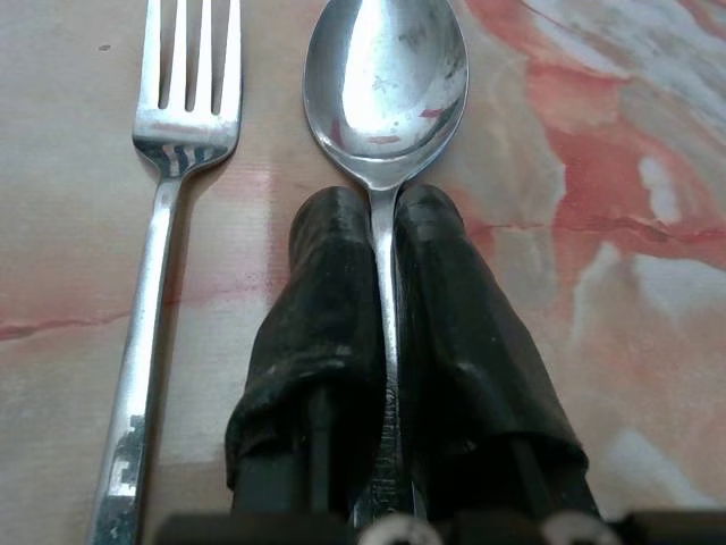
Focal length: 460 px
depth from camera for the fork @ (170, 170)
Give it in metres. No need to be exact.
~0.10 metres
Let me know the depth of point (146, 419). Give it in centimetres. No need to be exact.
~8 centimetres
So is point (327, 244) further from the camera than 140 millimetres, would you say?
Nope
